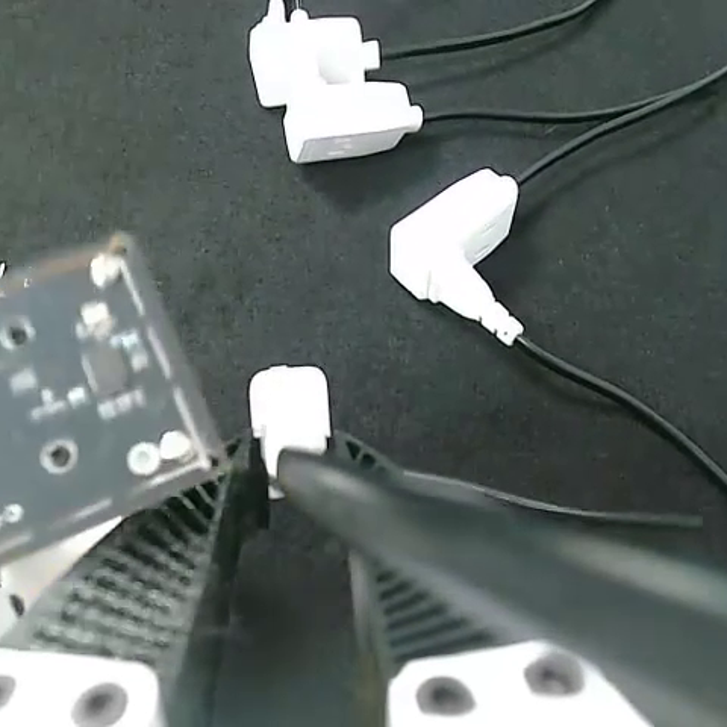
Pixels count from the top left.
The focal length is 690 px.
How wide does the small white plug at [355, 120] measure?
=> Roughly 2.9 cm.
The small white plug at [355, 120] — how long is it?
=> Roughly 5.6 cm.
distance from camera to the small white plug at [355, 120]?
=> Roughly 27.3 cm.
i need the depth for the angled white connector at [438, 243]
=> Roughly 24.6 cm.
